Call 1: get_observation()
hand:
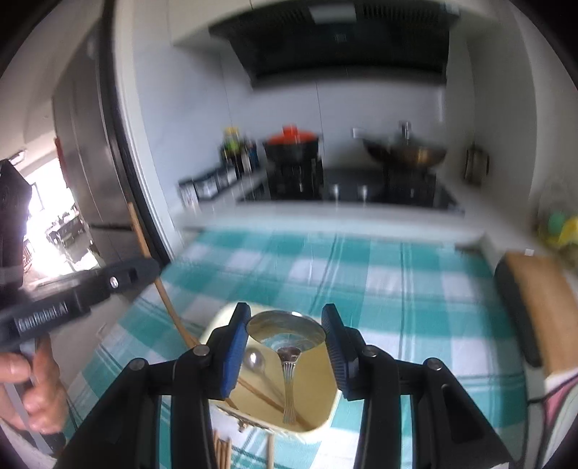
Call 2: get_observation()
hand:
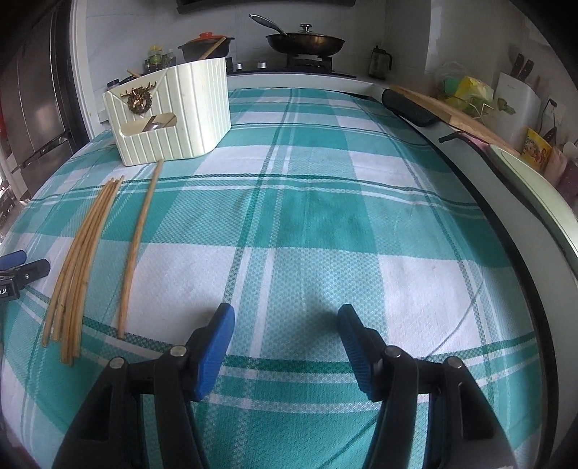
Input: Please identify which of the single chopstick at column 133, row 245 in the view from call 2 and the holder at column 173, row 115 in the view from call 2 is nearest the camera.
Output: the single chopstick
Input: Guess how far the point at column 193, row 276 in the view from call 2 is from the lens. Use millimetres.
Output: about 139 mm
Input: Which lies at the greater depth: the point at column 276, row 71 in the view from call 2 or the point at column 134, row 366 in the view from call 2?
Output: the point at column 276, row 71 in the view from call 2
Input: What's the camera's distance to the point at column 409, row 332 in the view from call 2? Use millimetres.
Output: about 113 mm
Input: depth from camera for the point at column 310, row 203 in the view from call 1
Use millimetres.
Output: about 665 mm
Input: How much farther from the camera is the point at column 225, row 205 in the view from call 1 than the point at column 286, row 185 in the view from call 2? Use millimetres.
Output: 557 mm
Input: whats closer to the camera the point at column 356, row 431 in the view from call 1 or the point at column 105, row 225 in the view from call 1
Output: the point at column 356, row 431 in the view from call 1
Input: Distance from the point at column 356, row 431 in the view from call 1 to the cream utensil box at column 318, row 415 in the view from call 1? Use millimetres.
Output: about 60 mm
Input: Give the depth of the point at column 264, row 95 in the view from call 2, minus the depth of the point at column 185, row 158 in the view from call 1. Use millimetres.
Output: -302 mm
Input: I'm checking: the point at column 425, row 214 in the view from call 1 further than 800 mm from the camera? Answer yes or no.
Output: no
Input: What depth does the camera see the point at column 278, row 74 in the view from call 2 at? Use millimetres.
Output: about 524 mm
